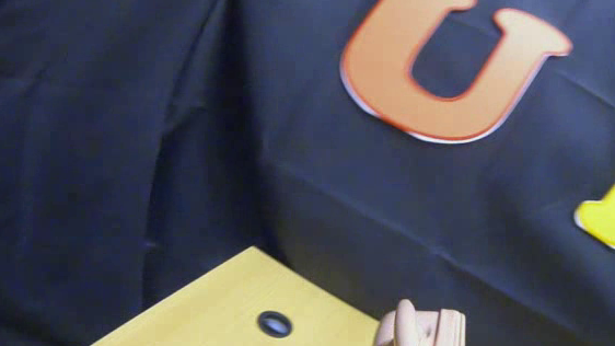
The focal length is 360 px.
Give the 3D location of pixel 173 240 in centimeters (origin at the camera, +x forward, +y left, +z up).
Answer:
(64.0, 27.1, -13.3)

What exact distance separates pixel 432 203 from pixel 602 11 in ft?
1.412

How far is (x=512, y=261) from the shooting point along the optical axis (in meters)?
0.415

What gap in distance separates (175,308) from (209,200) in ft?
0.839

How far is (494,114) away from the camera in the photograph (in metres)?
0.409

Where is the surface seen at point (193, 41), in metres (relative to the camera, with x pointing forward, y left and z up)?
(0.538, 0.211, 0.257)

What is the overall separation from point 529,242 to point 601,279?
0.146m

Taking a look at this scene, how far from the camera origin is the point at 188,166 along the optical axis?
0.604 metres

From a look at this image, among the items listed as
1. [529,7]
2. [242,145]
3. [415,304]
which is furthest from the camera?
[242,145]

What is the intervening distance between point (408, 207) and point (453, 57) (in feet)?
0.824

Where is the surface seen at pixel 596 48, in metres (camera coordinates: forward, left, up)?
(0.332, -0.371, 0.227)

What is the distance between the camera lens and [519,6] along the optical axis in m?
0.374

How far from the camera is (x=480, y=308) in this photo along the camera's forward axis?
1.450ft

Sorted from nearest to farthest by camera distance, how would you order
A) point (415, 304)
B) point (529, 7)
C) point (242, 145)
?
point (529, 7)
point (415, 304)
point (242, 145)

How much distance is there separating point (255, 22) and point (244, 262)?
0.442 meters

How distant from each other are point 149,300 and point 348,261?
17.69 inches

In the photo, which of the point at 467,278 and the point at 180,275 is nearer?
the point at 467,278

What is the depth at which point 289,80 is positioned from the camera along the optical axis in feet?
1.724

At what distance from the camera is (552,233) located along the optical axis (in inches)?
15.21

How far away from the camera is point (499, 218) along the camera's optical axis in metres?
0.419

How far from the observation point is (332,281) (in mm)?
543

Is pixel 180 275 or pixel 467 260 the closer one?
pixel 467 260

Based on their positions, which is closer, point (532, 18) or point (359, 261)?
point (532, 18)
